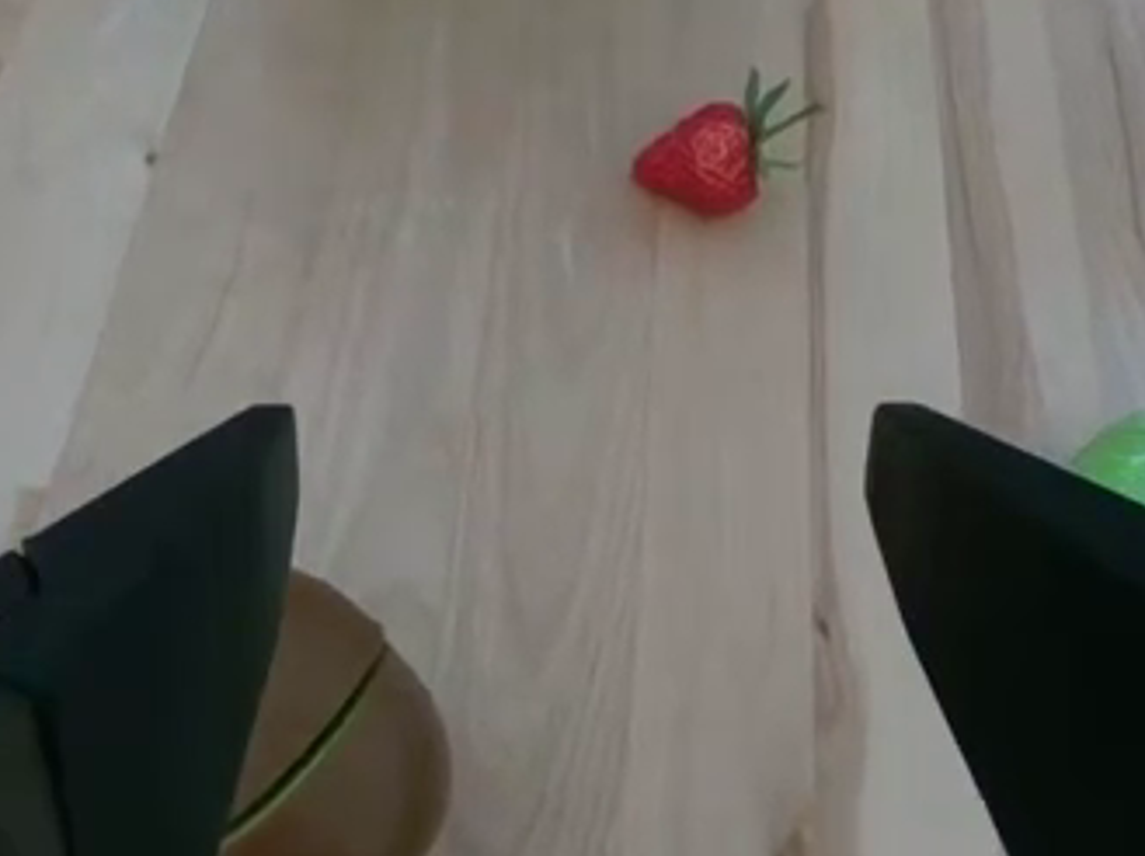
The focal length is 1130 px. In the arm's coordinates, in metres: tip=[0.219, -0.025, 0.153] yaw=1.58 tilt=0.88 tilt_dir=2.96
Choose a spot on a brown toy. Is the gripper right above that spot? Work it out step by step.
Brown toy: at (349, 767)
Spot straight below the gripper: (398, 680)
Offset right in the picture ~ -0.008 m
Offset up in the picture ~ -0.016 m
Picture right, in the arm's axes = (cos(yaw), sin(yaw)) = (cos(1.58), sin(1.58)) = (-0.009, 1.000)
Picture up, in the arm's axes = (-sin(yaw), cos(yaw)) = (-1.000, -0.009)
Move = offset right * picture right + offset up * picture up = -0.008 * (-0.009, 1.000) + (-0.016) * (-1.000, -0.009) = (0.016, -0.008) m
New position = tip + move = (0.219, -0.025) + (0.016, -0.008) = (0.235, -0.033) m
Length of the move = sqrt(0.016**2 + (-0.008)**2) = 0.018 m
Lined up (within 0.02 m)? 0.018 < 0.02, so yes
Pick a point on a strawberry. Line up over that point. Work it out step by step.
Strawberry: at (697, 168)
Spot straight below the gripper: (398, 680)
Offset right in the picture ~ 0.080 m
Offset up in the picture ~ 0.140 m
Picture right, in the arm's axes = (cos(yaw), sin(yaw)) = (cos(1.58), sin(1.58)) = (-0.009, 1.000)
Picture up, in the arm's axes = (-sin(yaw), cos(yaw)) = (-1.000, -0.009)
Move = offset right * picture right + offset up * picture up = 0.080 * (-0.009, 1.000) + 0.140 * (-1.000, -0.009) = (-0.141, 0.079) m
New position = tip + move = (0.219, -0.025) + (-0.141, 0.079) = (0.078, 0.054) m
Length of the move = sqrt((-0.141)**2 + 0.079**2) = 0.162 m
Lined up already (within 0.02 m)? 0.162 >= 0.02, so no
